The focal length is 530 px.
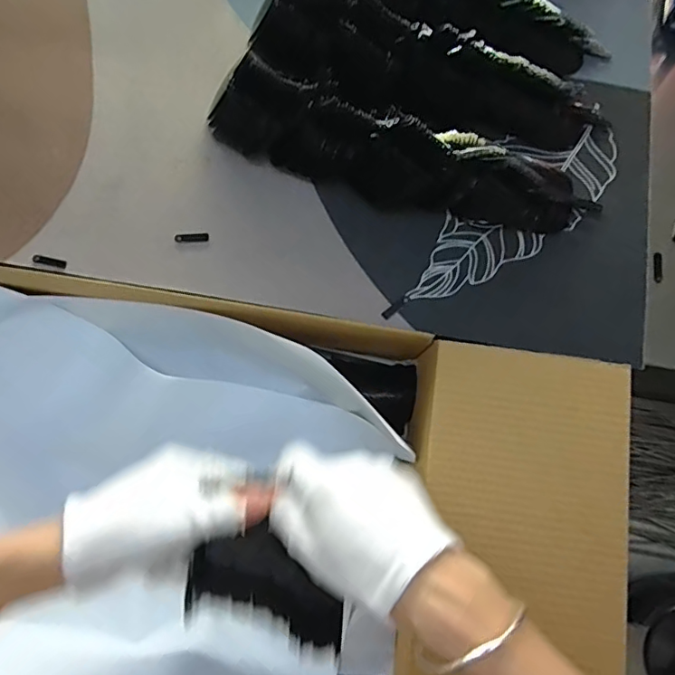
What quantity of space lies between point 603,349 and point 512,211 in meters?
0.132

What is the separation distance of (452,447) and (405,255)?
0.508 feet

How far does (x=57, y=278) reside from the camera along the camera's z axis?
0.407m

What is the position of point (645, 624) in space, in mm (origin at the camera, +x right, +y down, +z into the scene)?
(272, 254, 468)

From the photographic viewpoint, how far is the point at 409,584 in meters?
0.260

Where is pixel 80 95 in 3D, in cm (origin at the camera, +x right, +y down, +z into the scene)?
(-21.5, -20.2, 44.1)

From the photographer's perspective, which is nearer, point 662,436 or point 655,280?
point 655,280

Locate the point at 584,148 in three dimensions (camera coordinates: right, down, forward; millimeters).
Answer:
(215, -164, 460)

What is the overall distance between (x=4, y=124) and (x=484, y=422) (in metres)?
0.449

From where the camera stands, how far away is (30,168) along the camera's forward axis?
0.422 metres

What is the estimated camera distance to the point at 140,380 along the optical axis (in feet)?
1.433

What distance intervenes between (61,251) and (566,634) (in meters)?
0.459

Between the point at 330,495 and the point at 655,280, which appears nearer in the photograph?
the point at 330,495

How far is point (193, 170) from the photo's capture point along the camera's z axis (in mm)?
432

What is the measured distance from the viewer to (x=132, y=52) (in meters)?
0.450

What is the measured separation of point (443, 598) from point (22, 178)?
427mm

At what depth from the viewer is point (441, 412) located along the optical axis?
1.307 feet

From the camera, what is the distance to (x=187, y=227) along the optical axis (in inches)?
16.57

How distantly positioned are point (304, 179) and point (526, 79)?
201 millimetres

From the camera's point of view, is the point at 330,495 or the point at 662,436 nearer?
the point at 330,495

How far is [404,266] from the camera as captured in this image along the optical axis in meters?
0.425

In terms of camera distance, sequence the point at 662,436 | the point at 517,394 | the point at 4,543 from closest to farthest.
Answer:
the point at 4,543 < the point at 517,394 < the point at 662,436

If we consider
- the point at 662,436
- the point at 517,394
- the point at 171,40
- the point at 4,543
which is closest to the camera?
the point at 4,543
